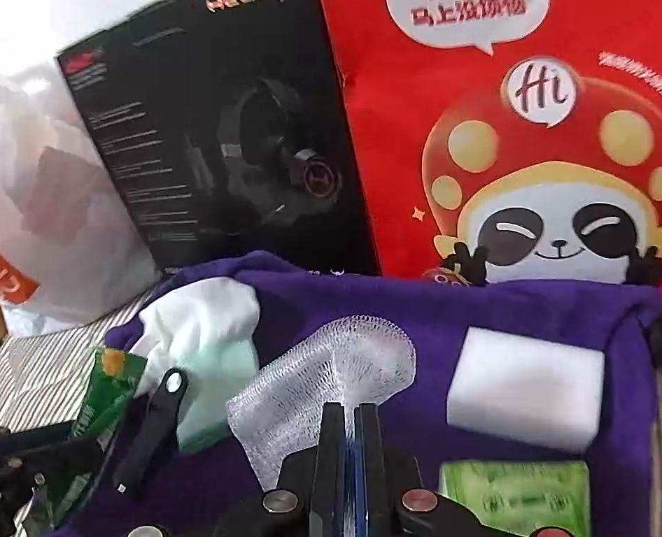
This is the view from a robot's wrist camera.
Camera distance of the mint cloth at (213, 368)? In centimeters, please.

26.3

how far away is point (651, 29) from the camera in this shot
In centimeters, please.

12.9

Quick one: the black clip at (151, 430) or the white sponge block at (520, 389), which is farther out from the camera?

black clip

Relative to the camera, is the red panda paper bag at (544, 61) nearer than point (379, 275)? Return a boolean.

true

Report the depth value at point (292, 440). In centimeters, please.

12.8

